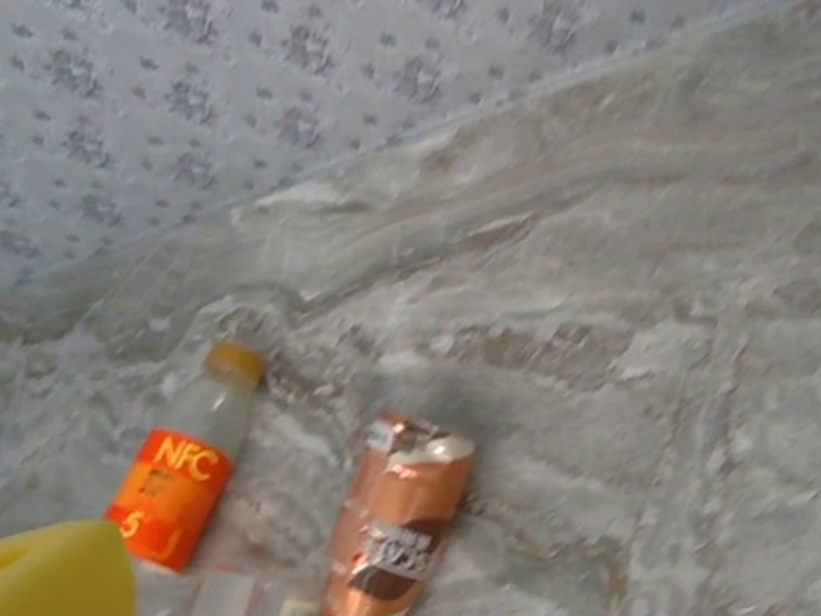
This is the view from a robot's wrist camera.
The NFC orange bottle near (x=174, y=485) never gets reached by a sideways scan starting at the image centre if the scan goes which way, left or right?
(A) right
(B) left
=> A
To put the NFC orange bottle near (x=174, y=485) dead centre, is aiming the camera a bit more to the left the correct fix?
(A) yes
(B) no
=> A
